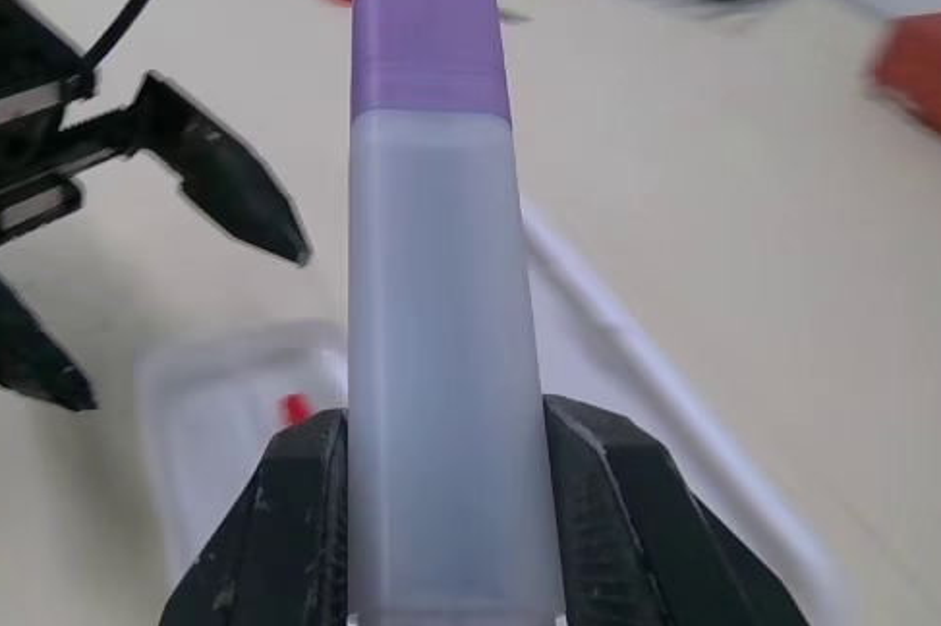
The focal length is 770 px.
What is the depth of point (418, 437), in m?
0.09
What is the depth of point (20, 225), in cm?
21.0
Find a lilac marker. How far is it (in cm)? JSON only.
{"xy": [455, 565], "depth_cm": 8.6}
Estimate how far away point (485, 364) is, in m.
0.10
